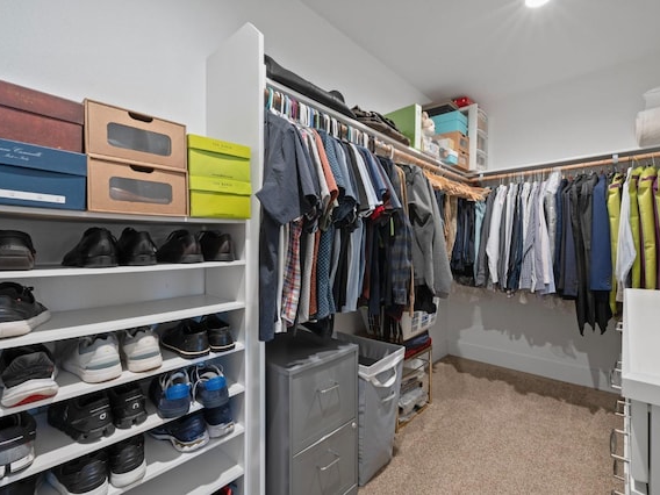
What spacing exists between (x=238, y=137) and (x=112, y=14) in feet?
2.07

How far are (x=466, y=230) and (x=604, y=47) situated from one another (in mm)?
1496

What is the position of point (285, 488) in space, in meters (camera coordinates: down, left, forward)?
(0.93, 0.17, 1.24)

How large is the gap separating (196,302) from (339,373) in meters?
0.68

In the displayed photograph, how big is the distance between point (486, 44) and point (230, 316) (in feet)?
7.60

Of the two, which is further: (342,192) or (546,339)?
(546,339)

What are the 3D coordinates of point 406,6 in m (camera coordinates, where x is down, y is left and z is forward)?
(-1.36, -0.43, 1.79)

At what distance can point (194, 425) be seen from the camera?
3.76 feet

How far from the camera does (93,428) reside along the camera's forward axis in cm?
93

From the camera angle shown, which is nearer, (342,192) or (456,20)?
(342,192)

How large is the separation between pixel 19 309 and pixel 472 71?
9.55 ft

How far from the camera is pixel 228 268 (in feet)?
4.30

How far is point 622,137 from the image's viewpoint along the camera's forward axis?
2.33 meters

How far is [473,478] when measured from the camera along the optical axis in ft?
5.21

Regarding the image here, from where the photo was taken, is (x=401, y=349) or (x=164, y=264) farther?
(x=401, y=349)

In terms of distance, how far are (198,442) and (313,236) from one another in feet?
2.73

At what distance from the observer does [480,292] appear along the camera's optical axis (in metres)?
3.00

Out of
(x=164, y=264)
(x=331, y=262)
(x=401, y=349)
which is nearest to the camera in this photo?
(x=164, y=264)

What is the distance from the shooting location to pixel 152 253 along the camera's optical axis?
1056 mm

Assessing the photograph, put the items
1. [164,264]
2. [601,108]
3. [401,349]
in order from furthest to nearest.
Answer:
1. [601,108]
2. [401,349]
3. [164,264]

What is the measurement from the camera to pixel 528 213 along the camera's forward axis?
2.31m

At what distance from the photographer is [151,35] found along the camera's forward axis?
51.8 inches

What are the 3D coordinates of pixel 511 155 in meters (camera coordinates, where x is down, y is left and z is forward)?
(-0.83, -1.65, 2.84)
